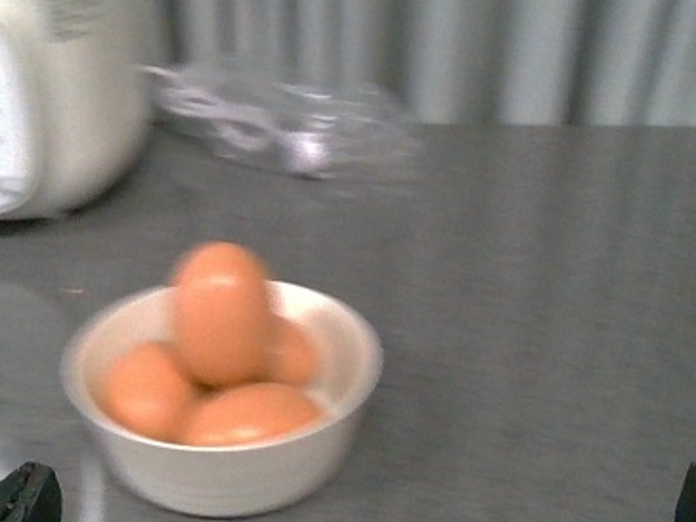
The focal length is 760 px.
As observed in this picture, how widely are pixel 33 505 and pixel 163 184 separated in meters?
0.52

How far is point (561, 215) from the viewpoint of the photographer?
0.56 metres

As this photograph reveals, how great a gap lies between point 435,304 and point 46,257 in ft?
0.80

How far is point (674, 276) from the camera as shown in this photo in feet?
1.56

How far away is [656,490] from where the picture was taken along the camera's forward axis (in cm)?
30.6

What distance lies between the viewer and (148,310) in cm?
32.9

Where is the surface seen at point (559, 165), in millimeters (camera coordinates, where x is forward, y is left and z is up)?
(653, -174, 78)

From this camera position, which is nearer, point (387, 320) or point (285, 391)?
point (285, 391)

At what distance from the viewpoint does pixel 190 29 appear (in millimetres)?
705

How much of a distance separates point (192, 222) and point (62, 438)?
0.763 feet

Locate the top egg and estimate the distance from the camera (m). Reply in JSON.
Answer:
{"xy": [220, 310], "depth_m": 0.283}

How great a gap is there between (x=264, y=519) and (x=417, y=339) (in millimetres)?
148

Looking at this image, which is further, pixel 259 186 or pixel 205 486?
pixel 259 186

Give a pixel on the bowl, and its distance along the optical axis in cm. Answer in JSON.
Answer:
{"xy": [161, 473], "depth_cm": 26.3}

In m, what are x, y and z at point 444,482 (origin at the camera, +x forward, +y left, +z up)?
(0.304, -0.039, -0.090)

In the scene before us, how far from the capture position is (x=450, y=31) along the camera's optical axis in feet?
2.37

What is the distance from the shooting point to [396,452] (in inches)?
12.59

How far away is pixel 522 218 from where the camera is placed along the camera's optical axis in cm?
55.0

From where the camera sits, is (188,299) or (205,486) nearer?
(205,486)
